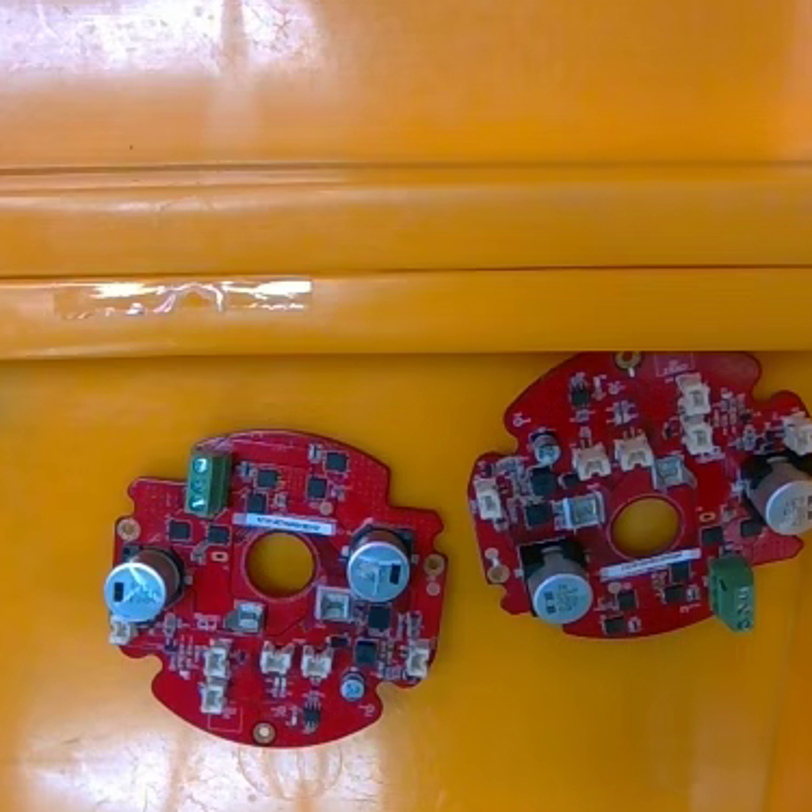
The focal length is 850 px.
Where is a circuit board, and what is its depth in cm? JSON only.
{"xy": [219, 652], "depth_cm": 23.6}
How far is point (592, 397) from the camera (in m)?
0.214
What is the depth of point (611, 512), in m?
0.229
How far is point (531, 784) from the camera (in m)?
0.267
